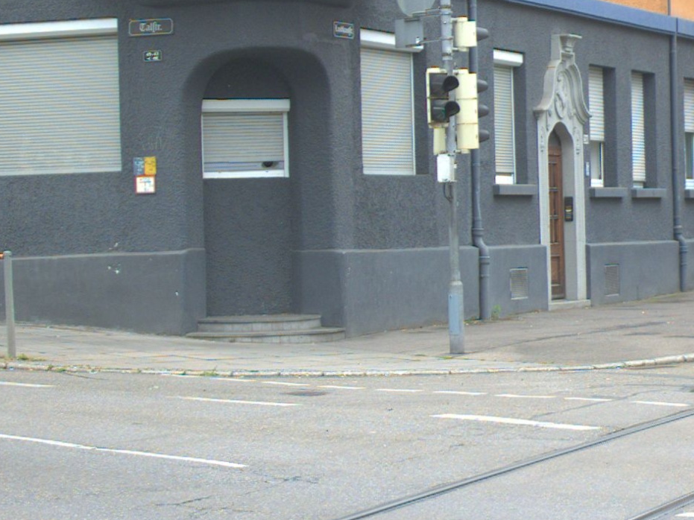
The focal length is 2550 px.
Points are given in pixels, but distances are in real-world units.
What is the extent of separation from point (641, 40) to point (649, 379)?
15889 millimetres

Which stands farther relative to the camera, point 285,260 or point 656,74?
point 656,74

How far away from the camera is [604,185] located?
36708 millimetres

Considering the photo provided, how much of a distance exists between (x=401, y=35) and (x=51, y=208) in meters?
4.59

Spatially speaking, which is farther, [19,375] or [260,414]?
[19,375]

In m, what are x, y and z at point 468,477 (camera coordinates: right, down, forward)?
(0.71, 1.27, 15.03)

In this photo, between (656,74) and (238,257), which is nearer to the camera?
(238,257)

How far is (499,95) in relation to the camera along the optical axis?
32.8 meters

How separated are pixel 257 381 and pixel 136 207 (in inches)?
243

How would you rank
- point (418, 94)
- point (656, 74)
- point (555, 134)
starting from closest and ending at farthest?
point (418, 94), point (555, 134), point (656, 74)

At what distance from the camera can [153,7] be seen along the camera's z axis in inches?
1127

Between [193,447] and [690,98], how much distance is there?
25.3 m

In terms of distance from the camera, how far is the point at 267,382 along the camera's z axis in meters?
22.9

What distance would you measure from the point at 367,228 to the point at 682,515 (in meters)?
16.3

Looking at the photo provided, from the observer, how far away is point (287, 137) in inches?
1154

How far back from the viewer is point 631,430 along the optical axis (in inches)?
698

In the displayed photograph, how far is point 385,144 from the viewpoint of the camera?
30.0m

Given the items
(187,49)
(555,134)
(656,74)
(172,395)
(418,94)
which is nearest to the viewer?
(172,395)

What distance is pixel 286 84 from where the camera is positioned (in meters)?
29.1

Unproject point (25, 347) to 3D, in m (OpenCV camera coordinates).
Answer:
(-3.24, 0.88, 26.02)

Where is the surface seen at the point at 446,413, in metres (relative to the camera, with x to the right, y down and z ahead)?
(0.74, 1.14, 19.05)

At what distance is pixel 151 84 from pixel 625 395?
9.57m

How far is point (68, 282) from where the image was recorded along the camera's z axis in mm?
28993
